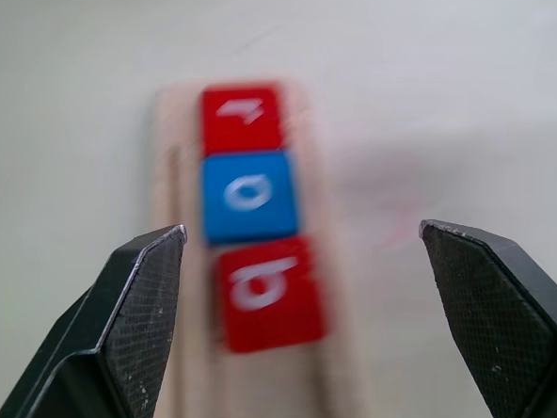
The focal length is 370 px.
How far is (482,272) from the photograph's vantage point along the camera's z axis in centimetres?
7.4

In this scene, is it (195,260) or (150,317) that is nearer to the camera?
(150,317)

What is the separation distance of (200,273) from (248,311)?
0.067 ft

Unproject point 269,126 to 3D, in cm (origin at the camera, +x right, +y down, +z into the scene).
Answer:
(-0.3, -2.9, 13.3)

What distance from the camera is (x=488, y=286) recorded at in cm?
7.2

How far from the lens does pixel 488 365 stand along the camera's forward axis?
73 mm

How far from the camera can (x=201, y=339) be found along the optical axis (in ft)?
0.345

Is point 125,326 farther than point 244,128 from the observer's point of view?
No

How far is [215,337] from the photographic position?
107mm

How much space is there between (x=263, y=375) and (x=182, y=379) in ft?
0.073

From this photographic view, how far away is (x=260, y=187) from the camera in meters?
0.122

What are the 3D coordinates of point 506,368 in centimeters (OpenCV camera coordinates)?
(4.1, 2.9, 6.7)

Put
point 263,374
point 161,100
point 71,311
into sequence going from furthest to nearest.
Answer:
point 161,100 > point 263,374 > point 71,311

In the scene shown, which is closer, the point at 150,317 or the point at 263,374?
the point at 150,317

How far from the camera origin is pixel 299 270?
0.109 m

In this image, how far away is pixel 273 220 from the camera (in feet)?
0.387

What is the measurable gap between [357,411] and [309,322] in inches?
1.01

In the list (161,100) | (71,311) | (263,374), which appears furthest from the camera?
(161,100)

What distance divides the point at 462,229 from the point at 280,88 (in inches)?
3.31

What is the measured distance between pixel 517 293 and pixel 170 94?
128 millimetres

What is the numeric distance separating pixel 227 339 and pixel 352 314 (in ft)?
0.119

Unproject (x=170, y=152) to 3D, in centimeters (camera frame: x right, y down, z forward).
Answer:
(-3.8, -2.0, 13.2)

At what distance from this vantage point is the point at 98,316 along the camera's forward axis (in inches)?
2.35
